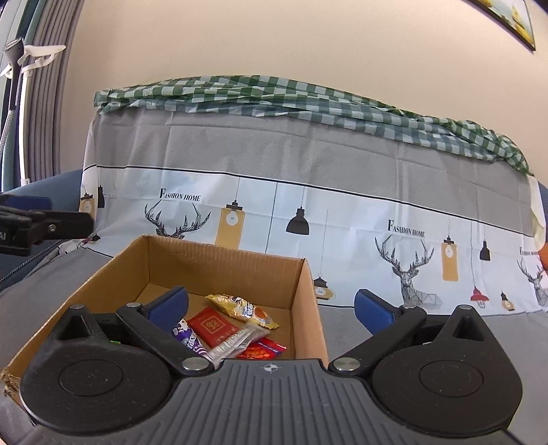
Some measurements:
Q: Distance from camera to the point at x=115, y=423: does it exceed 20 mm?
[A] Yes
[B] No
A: [A] Yes
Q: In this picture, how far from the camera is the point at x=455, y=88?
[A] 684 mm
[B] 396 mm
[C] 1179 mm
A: [A] 684 mm
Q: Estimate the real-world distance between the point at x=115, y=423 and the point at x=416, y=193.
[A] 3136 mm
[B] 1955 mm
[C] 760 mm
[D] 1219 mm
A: [C] 760 mm
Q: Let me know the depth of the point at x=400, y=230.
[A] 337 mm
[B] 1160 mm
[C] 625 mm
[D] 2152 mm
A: [C] 625 mm
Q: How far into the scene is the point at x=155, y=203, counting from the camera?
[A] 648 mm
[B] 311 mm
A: [A] 648 mm
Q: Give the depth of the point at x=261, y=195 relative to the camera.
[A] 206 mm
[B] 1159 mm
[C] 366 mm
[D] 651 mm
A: [D] 651 mm
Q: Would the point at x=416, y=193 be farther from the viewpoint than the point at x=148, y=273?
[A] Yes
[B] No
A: [A] Yes
